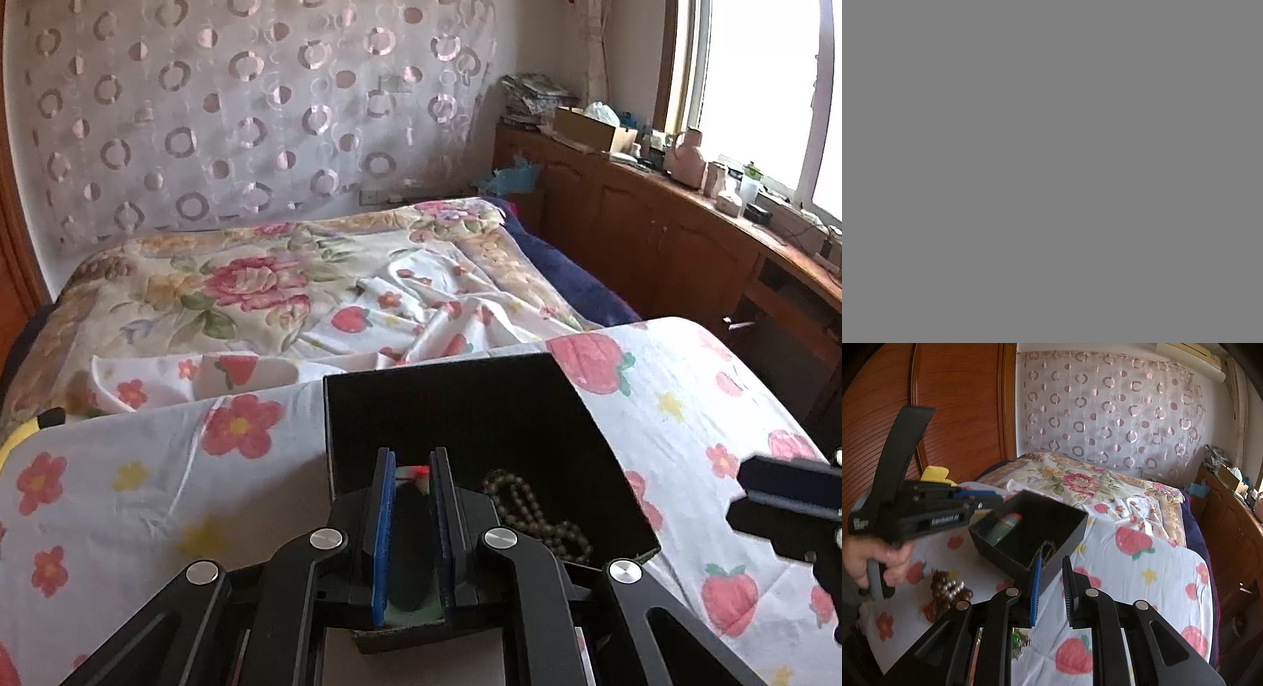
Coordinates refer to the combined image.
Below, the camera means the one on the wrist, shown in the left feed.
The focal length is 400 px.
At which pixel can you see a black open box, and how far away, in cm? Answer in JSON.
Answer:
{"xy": [466, 411], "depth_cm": 22.2}

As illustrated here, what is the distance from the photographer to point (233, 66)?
1306mm

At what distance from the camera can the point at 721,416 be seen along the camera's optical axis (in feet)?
0.872

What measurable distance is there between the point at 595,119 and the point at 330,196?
129.0 centimetres

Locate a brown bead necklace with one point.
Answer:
(539, 518)

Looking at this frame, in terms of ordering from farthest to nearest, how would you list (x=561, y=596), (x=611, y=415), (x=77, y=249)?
(x=77, y=249), (x=611, y=415), (x=561, y=596)

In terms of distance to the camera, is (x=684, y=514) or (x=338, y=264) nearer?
(x=684, y=514)

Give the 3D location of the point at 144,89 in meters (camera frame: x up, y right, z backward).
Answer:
(1.112, -1.186, -1.178)

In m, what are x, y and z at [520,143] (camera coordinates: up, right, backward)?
(1.008, 0.500, -1.817)

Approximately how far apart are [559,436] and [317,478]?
0.137 meters

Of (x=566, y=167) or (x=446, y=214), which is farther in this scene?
(x=566, y=167)

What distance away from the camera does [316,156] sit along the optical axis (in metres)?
1.728

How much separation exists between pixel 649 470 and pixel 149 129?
2.012 metres

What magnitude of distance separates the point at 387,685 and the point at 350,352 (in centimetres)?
59.9

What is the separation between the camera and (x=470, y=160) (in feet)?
6.599

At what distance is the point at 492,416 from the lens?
226 millimetres

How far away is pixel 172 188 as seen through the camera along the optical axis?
4.958ft

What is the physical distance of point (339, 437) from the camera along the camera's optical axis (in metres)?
0.204

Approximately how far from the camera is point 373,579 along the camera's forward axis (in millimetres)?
69
